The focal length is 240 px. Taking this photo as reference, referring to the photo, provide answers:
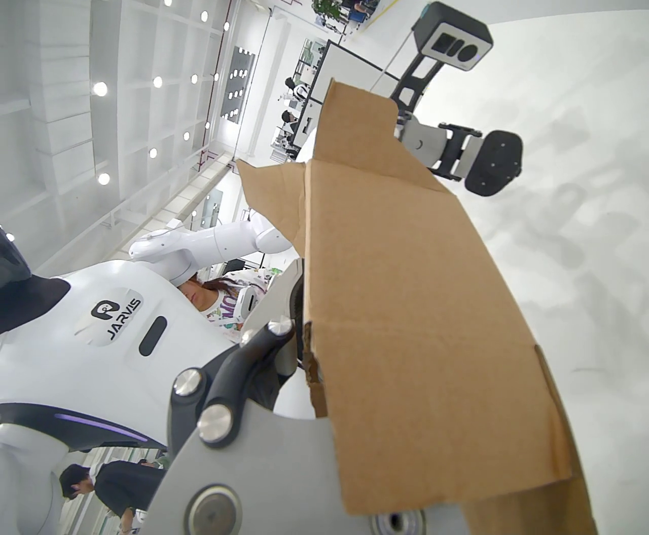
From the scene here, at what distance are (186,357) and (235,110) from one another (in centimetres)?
703.0

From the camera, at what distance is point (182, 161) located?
590.6 centimetres

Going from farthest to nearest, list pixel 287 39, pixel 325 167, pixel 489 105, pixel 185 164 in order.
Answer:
pixel 185 164 > pixel 287 39 > pixel 489 105 > pixel 325 167

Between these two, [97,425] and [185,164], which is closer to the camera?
[97,425]

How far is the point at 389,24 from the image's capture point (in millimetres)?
2761

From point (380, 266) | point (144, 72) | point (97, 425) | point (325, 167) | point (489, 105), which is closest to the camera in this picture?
point (380, 266)

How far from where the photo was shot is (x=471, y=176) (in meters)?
0.237

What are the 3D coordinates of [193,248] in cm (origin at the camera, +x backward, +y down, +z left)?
(-56.4, -0.8, 30.1)

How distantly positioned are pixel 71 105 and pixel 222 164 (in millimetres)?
3192

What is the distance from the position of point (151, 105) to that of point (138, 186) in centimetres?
163.6

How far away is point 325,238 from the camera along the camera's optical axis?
0.075 m

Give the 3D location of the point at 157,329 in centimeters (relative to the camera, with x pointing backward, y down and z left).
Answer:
(-37.8, 12.5, 26.5)

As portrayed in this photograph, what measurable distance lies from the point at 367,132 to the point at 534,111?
13.47 inches

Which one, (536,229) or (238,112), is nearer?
(536,229)

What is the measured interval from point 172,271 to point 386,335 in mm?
614

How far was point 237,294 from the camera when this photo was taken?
1.018 m

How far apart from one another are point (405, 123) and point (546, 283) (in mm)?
216

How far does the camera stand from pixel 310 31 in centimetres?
492.0

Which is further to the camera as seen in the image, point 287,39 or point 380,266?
point 287,39

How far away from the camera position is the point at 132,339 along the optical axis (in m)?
0.336

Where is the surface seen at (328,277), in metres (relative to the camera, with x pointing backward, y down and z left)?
(-0.067, 0.007, -0.002)

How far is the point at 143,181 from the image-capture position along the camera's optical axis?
16.524ft

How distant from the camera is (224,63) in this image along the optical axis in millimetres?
5599
